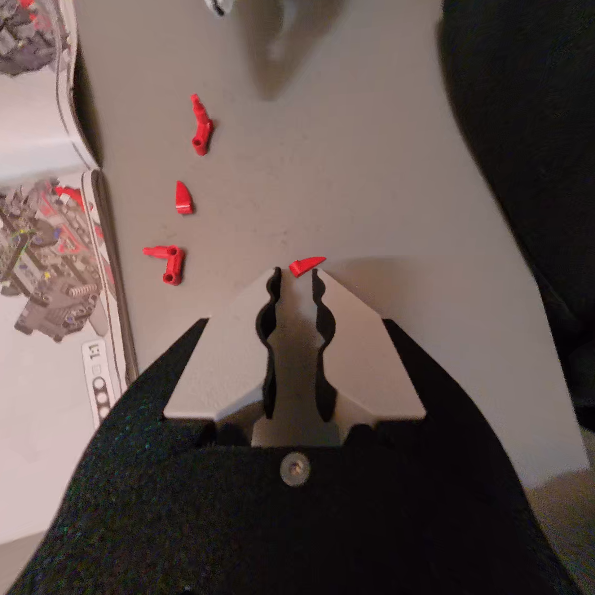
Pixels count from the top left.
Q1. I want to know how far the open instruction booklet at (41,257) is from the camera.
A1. about 145 millimeters

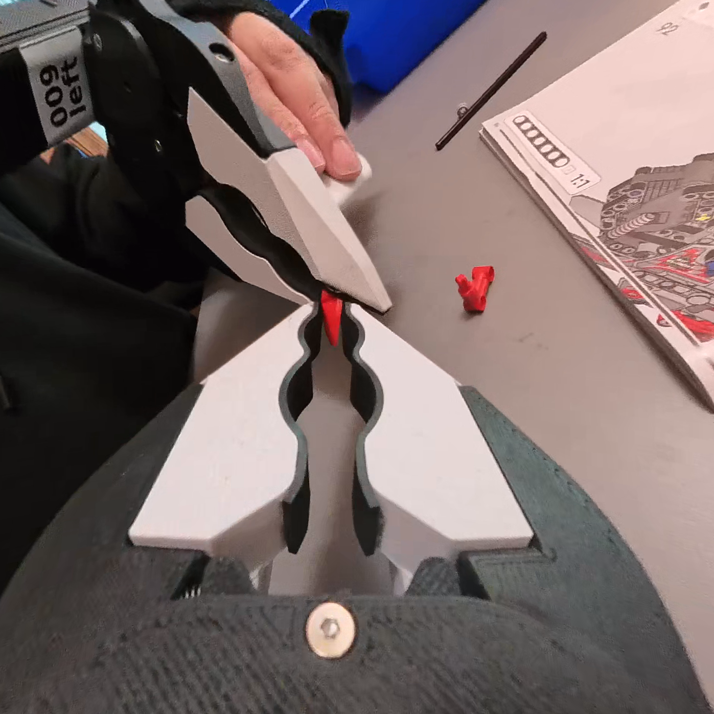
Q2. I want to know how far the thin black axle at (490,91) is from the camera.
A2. about 262 millimeters

